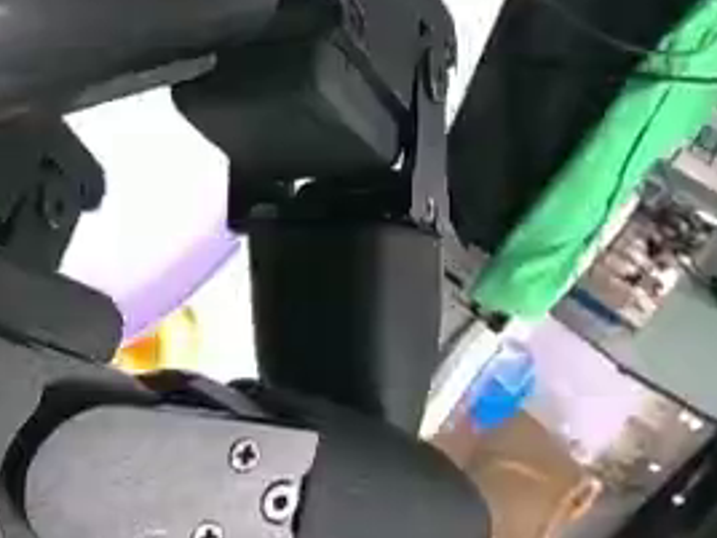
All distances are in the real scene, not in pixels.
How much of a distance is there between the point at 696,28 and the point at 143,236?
0.636 metres

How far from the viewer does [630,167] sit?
105.0 centimetres

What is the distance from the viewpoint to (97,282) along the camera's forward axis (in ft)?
1.291

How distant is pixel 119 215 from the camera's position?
38.6 cm

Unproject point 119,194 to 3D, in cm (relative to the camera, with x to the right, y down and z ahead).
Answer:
(-8.6, -2.7, 37.7)

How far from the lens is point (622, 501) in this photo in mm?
6576

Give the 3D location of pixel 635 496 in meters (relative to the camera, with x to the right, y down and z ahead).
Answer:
(1.701, 1.413, 6.558)

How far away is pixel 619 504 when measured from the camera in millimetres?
6587

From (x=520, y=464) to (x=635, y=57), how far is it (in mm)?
852

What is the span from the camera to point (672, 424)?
20.900ft

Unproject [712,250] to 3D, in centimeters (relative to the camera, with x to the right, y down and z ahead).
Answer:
(55.4, -2.8, 168.9)

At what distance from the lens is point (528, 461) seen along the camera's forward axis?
1639mm

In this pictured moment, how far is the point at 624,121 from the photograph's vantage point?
972 mm

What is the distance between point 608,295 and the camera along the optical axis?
22.621 ft
